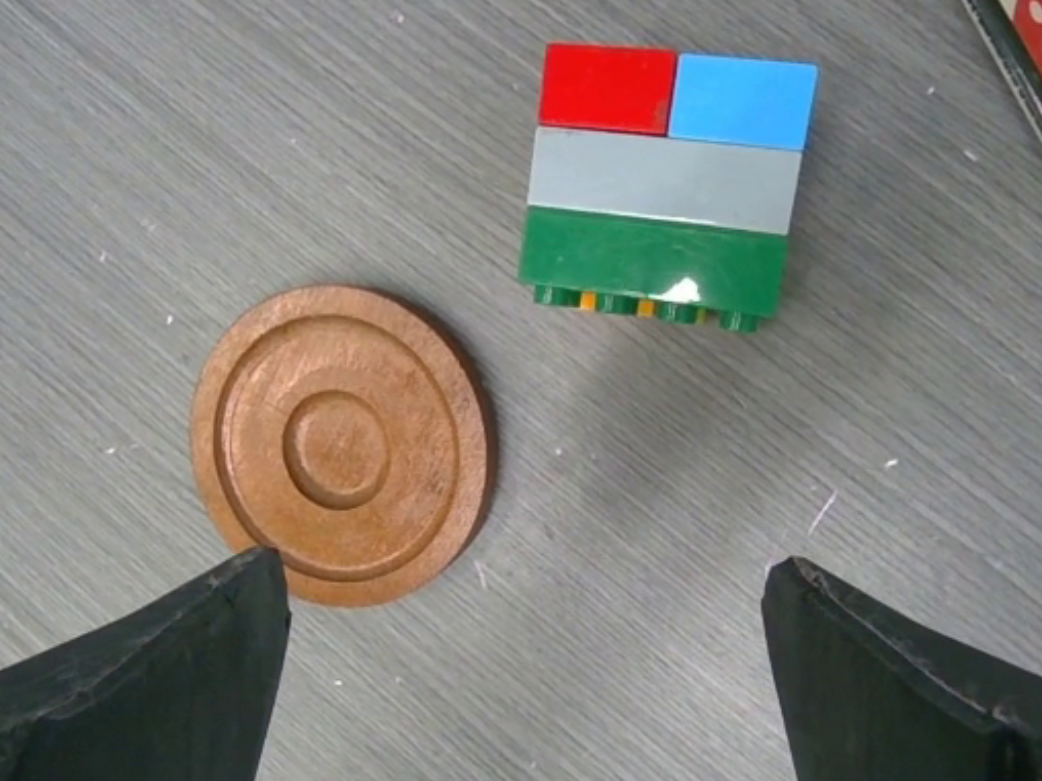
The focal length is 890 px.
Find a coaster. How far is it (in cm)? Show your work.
Pixel: (337, 415)
Opposite edges: (215, 349), (468, 538)
Span in pixels = sqrt((468 - 215)**2 + (538 - 349)**2) = 316 px
True span ~ 10.8 cm
Distance from the camera = focal length * true span / span in pixels = 890 * 10.8 / 316 = 30.4 cm
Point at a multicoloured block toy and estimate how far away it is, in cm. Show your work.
Pixel: (669, 138)
Opposite edges: (533, 168), (791, 199)
Span in pixels = sqrt((791 - 533)**2 + (199 - 168)**2) = 260 px
True span ~ 6.2 cm
Distance from the camera = focal length * true span / span in pixels = 890 * 6.2 / 260 = 21.2 cm
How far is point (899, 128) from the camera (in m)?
0.255
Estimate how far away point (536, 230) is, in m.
0.220
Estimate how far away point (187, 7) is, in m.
0.298
